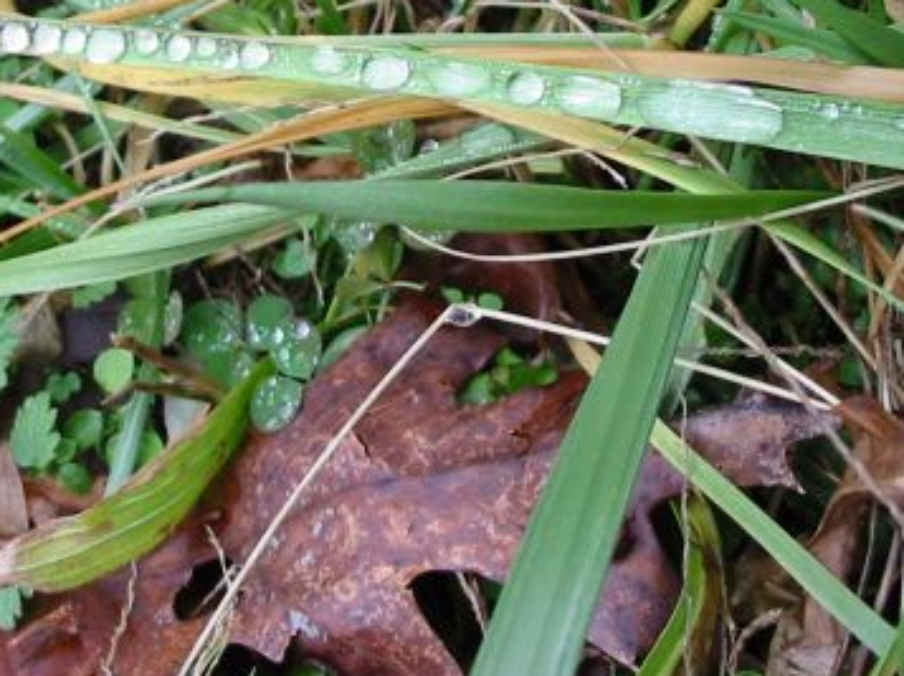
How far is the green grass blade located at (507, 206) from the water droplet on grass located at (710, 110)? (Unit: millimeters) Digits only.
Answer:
27
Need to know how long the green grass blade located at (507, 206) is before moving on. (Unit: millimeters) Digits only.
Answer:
75
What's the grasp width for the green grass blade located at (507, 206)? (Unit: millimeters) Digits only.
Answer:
5
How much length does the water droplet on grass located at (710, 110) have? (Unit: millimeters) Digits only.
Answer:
17
